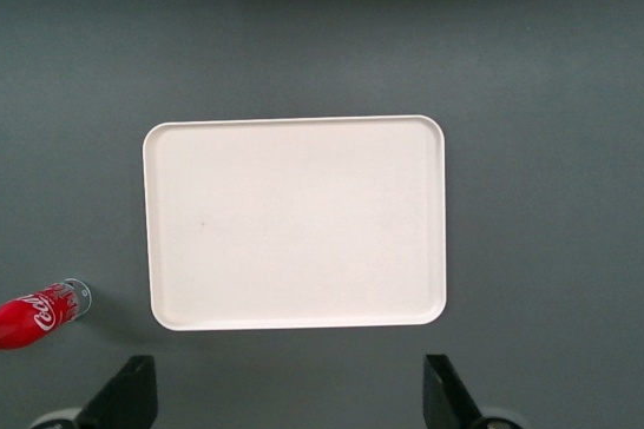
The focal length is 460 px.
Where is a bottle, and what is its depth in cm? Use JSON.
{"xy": [31, 317], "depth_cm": 48.8}
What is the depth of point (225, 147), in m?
0.58
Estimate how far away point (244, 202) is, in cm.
58.5
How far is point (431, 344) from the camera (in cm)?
59.8
